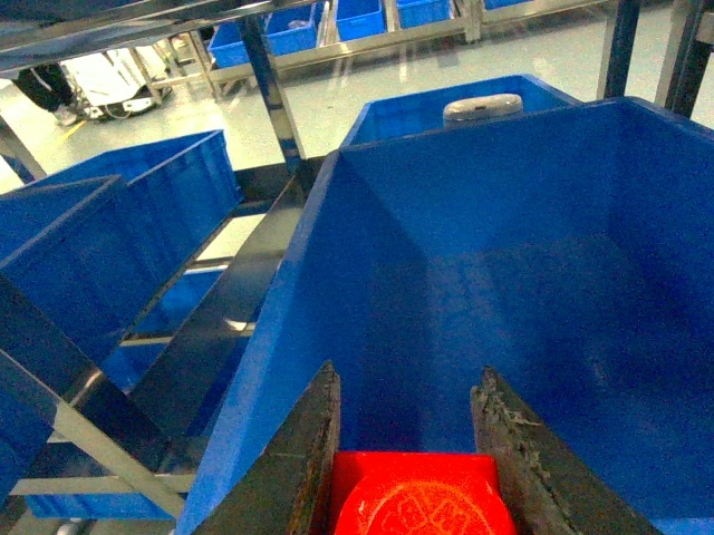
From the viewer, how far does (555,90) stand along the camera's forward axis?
0.725 meters

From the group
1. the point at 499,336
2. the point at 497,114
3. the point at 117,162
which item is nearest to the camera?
the point at 499,336

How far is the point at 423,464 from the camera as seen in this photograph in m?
0.076

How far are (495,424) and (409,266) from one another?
0.522 m

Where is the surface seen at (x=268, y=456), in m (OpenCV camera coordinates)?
(-0.015, 0.028, 0.069)

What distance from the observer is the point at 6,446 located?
41.4 centimetres

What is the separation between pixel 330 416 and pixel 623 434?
0.356 metres

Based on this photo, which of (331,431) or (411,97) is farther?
(411,97)

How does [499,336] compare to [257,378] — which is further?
[499,336]

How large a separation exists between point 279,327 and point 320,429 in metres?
0.194

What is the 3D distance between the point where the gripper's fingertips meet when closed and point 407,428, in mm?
318

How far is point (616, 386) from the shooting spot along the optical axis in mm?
386

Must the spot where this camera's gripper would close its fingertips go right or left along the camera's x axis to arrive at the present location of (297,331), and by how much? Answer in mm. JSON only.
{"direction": "left", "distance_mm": 54}

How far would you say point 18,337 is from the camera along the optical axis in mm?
300

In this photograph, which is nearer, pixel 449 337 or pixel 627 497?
pixel 627 497

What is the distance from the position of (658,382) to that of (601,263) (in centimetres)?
18.7

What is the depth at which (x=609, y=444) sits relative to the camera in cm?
34.4

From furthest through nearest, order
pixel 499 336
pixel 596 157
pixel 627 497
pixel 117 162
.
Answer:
1. pixel 117 162
2. pixel 596 157
3. pixel 499 336
4. pixel 627 497

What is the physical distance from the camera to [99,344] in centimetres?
55.6

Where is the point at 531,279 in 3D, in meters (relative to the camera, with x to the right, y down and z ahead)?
(0.197, 0.004, 0.530)

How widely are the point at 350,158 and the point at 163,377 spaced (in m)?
0.323

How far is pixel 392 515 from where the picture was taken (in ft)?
0.220

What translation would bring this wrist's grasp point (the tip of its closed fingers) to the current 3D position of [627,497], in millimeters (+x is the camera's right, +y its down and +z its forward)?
(174, 133, 209)

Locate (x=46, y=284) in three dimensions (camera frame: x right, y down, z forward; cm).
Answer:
(-34.6, 0.9, 47.7)

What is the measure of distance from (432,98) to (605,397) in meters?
0.719

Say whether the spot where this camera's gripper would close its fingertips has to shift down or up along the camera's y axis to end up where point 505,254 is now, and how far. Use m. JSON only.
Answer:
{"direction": "up", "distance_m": 0.051}

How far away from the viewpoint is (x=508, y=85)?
86.9 centimetres
